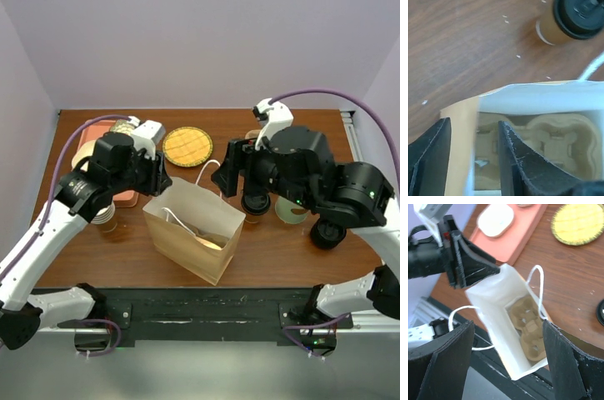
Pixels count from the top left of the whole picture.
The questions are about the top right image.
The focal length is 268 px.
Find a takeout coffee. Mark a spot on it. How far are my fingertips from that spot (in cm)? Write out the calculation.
Where the fingertips would meet: pixel (473, 123), depth ≈ 14.8 cm
Takeout coffee: pixel (576, 12), depth ≈ 38.2 cm
Forward = object depth − fingertip depth = 38.2 − 14.8 = 23.4 cm
Right of the fingertips ≈ 13.5 cm
Down from the fingertips ≈ -12.0 cm
Total distance = √(forward² + right² + down²) = √(23.4² + 13.5² + (-12.0)²) = 29.6 cm
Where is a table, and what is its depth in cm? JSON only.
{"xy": [436, 50], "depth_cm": 42.7}
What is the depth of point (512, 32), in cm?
46.3
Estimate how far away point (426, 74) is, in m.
0.418
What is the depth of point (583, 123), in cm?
36.0
